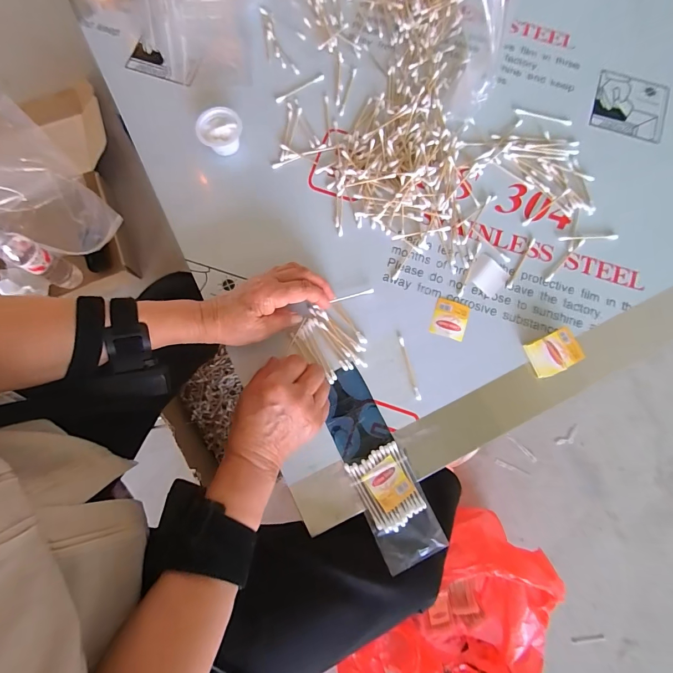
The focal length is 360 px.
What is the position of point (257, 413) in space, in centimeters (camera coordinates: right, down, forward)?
(-7.3, 7.1, 33.7)

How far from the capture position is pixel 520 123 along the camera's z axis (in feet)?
1.541

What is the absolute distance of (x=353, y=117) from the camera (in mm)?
470

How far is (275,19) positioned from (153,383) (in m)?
0.498

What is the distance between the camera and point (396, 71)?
480 mm

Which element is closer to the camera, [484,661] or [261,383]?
[261,383]

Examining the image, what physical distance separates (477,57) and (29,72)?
1281 millimetres

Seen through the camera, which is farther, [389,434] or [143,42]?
[143,42]

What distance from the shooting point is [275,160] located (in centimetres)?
46.0

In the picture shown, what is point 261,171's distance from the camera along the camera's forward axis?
0.459 meters

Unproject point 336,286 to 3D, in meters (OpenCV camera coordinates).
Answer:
(0.000, -0.059, 0.430)

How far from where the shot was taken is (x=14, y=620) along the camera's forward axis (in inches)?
7.00

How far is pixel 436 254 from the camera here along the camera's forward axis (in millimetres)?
440

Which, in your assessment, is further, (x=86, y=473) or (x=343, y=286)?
(x=343, y=286)

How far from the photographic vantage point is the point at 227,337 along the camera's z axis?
1.201ft

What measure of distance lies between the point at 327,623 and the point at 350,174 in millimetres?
475

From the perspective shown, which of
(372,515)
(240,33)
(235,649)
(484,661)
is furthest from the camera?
(484,661)

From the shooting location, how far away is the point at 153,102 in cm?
48.2

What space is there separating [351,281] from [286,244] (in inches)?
3.63

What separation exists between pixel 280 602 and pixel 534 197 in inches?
20.65

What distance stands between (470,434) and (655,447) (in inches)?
30.50

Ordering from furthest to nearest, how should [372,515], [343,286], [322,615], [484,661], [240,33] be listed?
[484,661] → [240,33] → [343,286] → [372,515] → [322,615]

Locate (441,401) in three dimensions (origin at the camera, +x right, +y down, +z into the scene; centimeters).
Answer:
(11.8, 7.3, 41.0)
